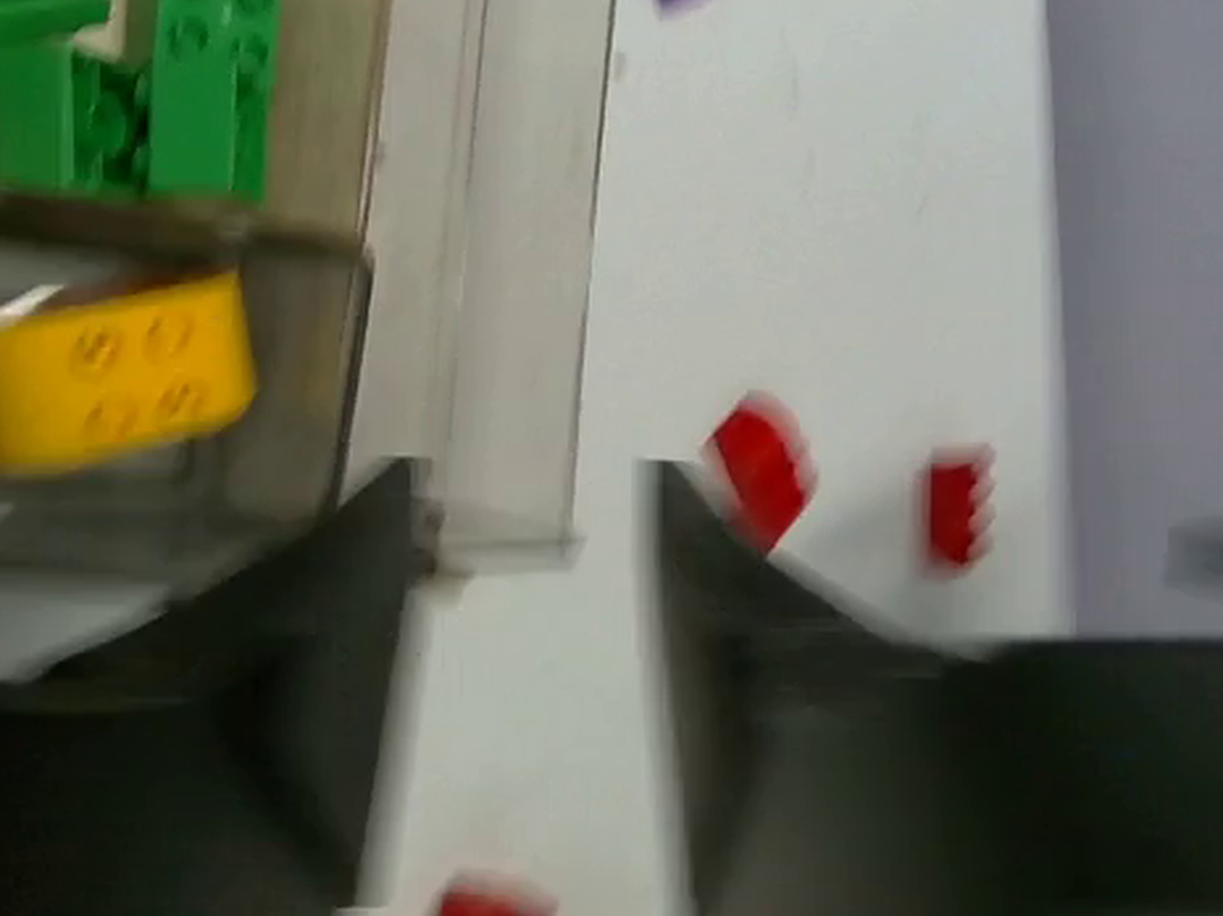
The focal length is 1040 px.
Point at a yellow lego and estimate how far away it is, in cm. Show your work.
Pixel: (72, 382)
Edge pixels: (90, 299), (116, 455)
Apparent size = √((116 - 90)² + (455 - 299)²) = 158 px
Actual size ≈ 3.5 cm
Distance from the camera = focal length · actual size / apparent size = 1040 · 3.5 / 158 = 23.0 cm
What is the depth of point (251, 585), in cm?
9.5
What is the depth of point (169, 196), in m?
0.230
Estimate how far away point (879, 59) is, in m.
0.503
